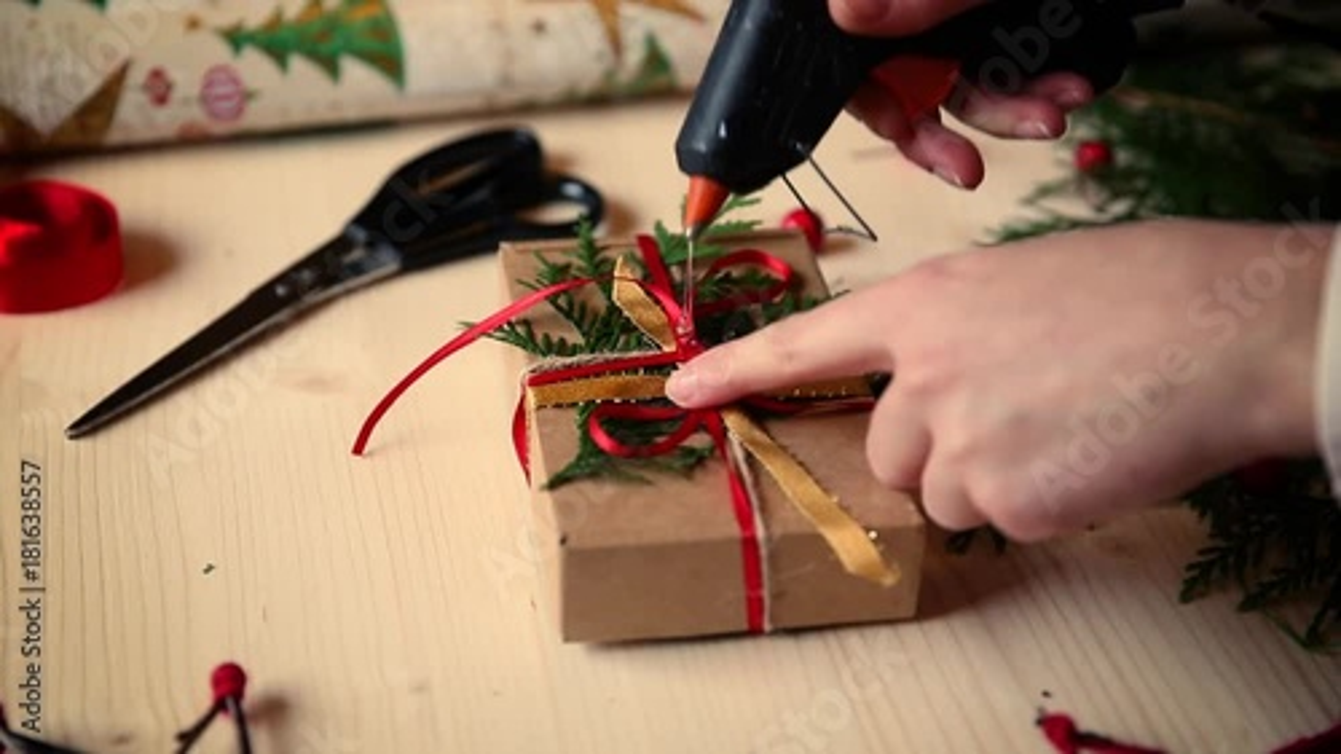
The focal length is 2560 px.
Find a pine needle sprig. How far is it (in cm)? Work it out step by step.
Pixel: (626, 336)
Opposite edges: (545, 487), (733, 197)
Apparent span = √((733 − 545)² + (487 − 197)²) = 346 px
Real span ≈ 10.2 cm
Depth = focal length × real span ÷ apparent span = 2560 × 10.2 ÷ 346 = 75.5 cm
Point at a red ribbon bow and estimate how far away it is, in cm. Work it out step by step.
Pixel: (634, 409)
Opposite edges: (478, 323), (795, 409)
Apparent span = √((795 − 478)² + (409 − 323)²) = 328 px
Real span ≈ 9.5 cm
Depth = focal length × real span ÷ apparent span = 2560 × 9.5 ÷ 328 = 74.1 cm
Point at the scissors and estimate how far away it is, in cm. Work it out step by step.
Pixel: (387, 248)
Opposite edges: (65, 430), (543, 162)
Apparent span = √((543 − 65)² + (430 − 162)²) = 548 px
Real span ≈ 18.1 cm
Depth = focal length × real span ÷ apparent span = 2560 × 18.1 ÷ 548 = 84.6 cm
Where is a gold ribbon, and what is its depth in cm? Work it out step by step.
Pixel: (738, 430)
Opposite edges: (612, 296), (899, 575)
Apparent span = √((899 − 612)² + (575 − 296)²) = 400 px
Real span ≈ 10.9 cm
Depth = focal length × real span ÷ apparent span = 2560 × 10.9 ÷ 400 = 69.8 cm
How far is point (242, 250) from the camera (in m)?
0.848
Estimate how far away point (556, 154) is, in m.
0.903
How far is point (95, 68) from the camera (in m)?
0.868
